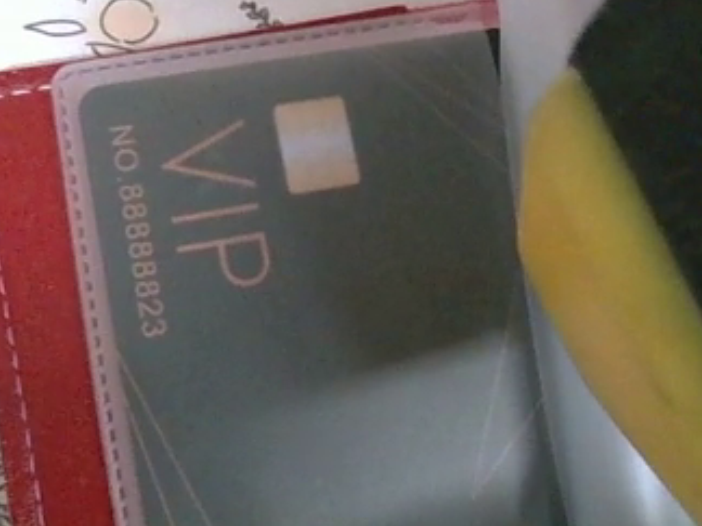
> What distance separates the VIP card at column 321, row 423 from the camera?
9.4 centimetres
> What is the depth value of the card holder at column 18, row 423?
9.2 centimetres
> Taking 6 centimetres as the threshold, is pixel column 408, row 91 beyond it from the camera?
Yes
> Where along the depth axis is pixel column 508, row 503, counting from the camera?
9.4 centimetres
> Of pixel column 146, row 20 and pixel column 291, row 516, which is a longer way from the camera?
Pixel column 146, row 20
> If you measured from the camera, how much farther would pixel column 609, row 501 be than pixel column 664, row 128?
4.7 centimetres
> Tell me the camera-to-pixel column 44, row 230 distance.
9.6 centimetres
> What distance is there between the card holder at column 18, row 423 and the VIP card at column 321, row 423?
3.4 centimetres
